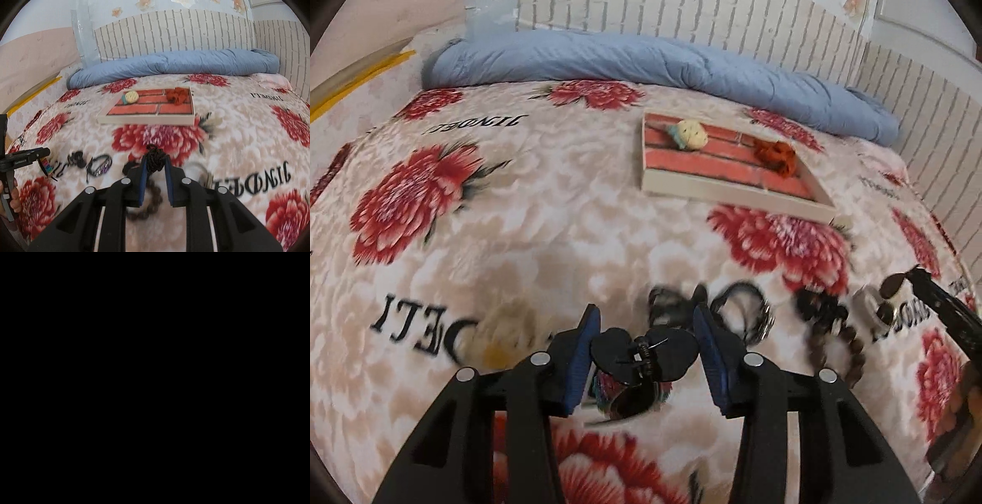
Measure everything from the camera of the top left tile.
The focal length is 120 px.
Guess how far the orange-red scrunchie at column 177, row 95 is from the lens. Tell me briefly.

17.0 inches, roughly.

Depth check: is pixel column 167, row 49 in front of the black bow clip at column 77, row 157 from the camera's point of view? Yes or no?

no

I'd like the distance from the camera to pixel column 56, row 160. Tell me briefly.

Roughly 11.2 inches from the viewpoint.

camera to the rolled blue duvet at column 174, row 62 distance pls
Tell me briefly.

Roughly 29.5 inches.

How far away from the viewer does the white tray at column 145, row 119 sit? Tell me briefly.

Maybe 13.9 inches.

